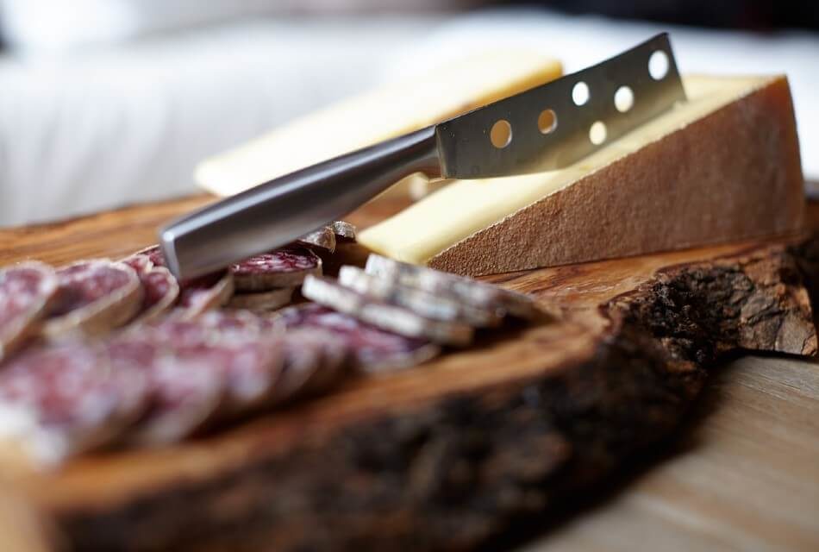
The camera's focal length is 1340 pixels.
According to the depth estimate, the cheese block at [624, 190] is 546 mm from the camera.
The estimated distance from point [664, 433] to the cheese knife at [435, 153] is 135 mm.
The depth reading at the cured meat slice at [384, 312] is 418 mm.
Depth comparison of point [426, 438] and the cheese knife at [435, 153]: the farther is the cheese knife at [435, 153].
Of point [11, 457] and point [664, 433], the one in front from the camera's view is point [11, 457].
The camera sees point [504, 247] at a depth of 526 mm.
